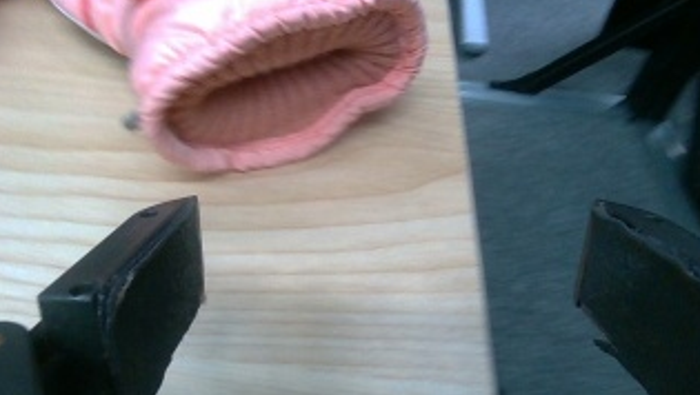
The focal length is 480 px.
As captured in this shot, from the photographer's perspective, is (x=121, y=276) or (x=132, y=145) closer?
(x=121, y=276)

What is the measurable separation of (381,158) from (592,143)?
43.16 inches

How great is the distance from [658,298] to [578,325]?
2.716 ft

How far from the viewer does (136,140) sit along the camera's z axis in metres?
0.172

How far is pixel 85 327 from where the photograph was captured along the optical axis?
0.061 m

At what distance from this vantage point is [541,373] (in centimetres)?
74.8

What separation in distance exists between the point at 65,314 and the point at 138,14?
12.0 centimetres

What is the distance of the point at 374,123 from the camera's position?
0.188 m

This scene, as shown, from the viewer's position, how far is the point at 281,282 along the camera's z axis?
0.450ft

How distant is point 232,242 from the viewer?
145 millimetres

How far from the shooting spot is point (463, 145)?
0.183 meters

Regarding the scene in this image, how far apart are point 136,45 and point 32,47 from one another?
3.60 inches

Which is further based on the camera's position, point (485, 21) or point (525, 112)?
point (485, 21)

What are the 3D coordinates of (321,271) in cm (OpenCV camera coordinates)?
(-0.8, 2.2, 14.0)

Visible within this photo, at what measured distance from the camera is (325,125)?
0.557ft

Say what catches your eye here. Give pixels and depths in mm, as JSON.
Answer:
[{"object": "pink padded glove", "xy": [276, 56], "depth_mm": 140}]

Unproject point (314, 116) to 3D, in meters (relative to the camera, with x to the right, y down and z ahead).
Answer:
(-0.012, -0.028, 0.169)

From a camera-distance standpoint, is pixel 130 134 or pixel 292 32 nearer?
pixel 292 32
